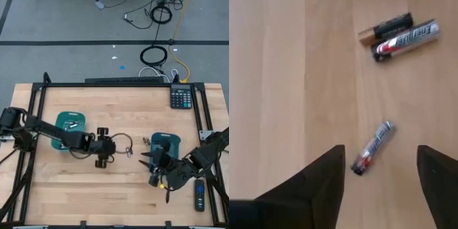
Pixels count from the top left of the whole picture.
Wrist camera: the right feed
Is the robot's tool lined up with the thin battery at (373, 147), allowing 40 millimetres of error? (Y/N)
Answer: Y
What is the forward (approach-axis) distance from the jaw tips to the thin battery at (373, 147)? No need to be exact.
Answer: 0.04 metres
